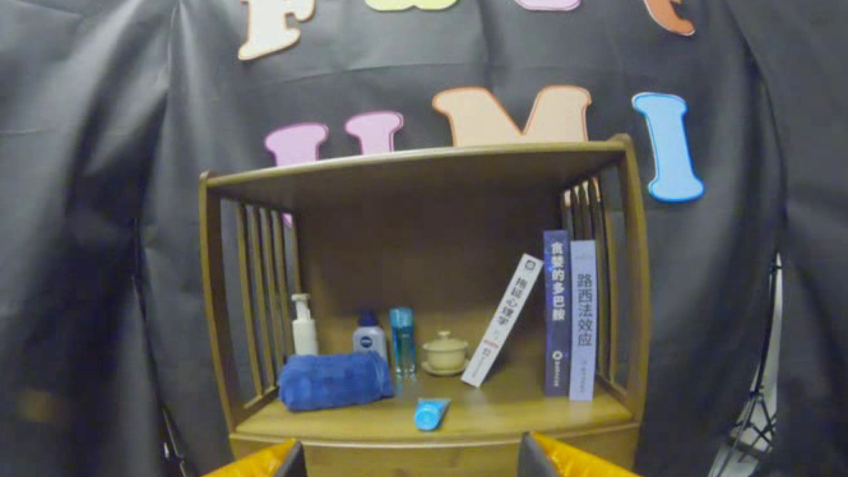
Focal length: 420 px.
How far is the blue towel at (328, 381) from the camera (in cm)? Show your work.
Actual size ≈ 16.7 cm
Opposite edges: (280, 385), (391, 376)
Size in pixels = √((391 − 280)² + (385 − 376)²) = 111 px
Depth = focal length × actual size / size in pixels = 420 × 16.7 / 111 = 63.2 cm
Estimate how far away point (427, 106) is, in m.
0.795
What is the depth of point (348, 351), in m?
0.833
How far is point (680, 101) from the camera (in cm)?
76.5
